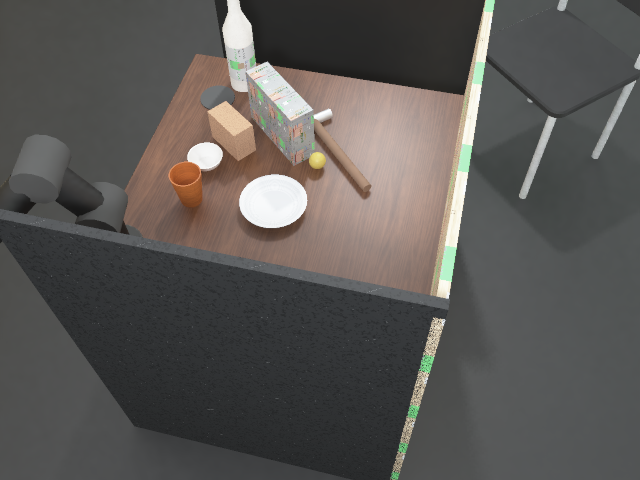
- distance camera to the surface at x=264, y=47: 216 cm
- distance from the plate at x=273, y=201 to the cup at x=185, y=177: 22 cm
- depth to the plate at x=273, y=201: 164 cm
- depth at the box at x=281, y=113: 160 cm
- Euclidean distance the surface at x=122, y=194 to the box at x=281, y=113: 42 cm
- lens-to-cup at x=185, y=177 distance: 163 cm
